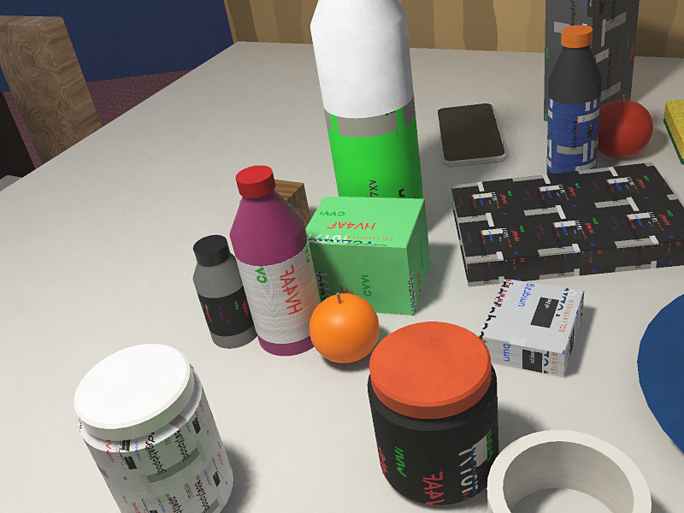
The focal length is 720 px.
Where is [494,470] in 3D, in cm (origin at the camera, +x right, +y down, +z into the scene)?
(9.7, 13.6, 45.9)

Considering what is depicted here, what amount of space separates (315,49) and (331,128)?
3.04 inches

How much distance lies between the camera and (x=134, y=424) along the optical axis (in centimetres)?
44.2

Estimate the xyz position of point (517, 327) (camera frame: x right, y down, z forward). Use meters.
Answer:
(0.145, 0.058, 0.596)

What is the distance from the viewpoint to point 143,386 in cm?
46.5

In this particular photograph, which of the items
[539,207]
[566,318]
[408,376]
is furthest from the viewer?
[539,207]

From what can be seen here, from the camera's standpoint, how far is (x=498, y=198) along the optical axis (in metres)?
0.76

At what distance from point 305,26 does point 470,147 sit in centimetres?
55.6

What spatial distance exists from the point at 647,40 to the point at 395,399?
84.0 cm

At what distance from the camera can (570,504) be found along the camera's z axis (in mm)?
486

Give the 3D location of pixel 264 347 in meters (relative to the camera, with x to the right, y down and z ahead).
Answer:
(-0.070, 0.082, 0.655)

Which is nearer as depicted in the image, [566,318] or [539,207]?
[566,318]

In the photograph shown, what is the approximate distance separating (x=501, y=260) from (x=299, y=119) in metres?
0.49

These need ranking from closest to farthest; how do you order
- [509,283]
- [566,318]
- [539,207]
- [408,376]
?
[408,376] → [566,318] → [509,283] → [539,207]

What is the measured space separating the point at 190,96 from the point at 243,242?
2.285 feet

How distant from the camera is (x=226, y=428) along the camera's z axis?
587 millimetres

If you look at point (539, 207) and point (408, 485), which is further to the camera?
point (539, 207)

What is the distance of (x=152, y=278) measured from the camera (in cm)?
78.0

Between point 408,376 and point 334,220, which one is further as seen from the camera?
point 334,220

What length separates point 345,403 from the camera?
1.938ft

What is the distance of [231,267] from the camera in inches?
24.86

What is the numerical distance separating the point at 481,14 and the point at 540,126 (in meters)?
0.31

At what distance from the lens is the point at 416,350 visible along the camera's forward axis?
1.585 feet
